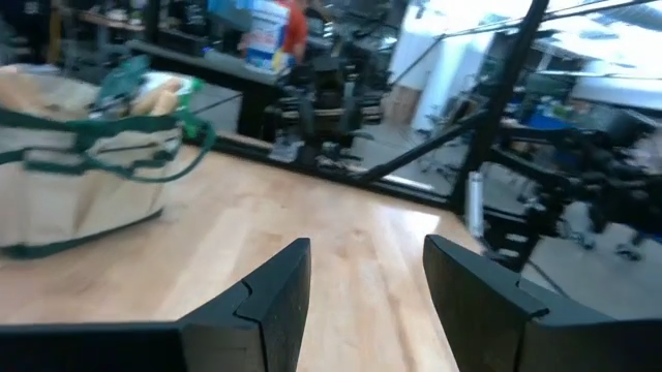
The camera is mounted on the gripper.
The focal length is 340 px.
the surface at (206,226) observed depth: 44 cm
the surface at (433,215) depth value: 73 cm
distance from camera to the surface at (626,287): 303 cm
